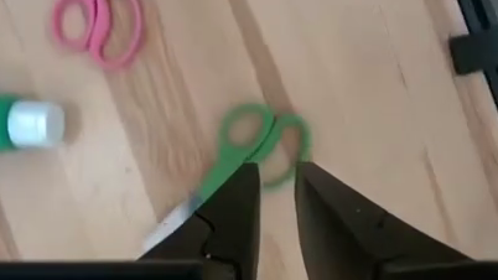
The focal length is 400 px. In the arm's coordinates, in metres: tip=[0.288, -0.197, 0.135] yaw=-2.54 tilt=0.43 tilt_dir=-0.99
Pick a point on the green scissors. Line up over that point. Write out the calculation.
Green scissors: at (235, 154)
Where the gripper would land: (260, 161)
Gap right in the image ≈ -0.015 m
Gap up in the image ≈ 0.006 m
Image right, in the arm's axes = (cos(yaw), sin(yaw)) = (cos(-2.54), sin(-2.54)) = (-0.824, -0.566)
Image up, in the arm's axes = (-sin(yaw), cos(yaw)) = (0.566, -0.824)
Move = gap right * image right + gap up * image up = -0.015 * (-0.824, -0.566) + 0.006 * (0.566, -0.824) = (0.016, 0.004) m
Target = tip + move = (0.288, -0.197) + (0.016, 0.004) = (0.304, -0.193) m
Distance to move = sqrt(0.016^2 + 0.004^2) = 0.016 m
Lined up before the move (within 0.02 m)? 0.016 < 0.02, so yes
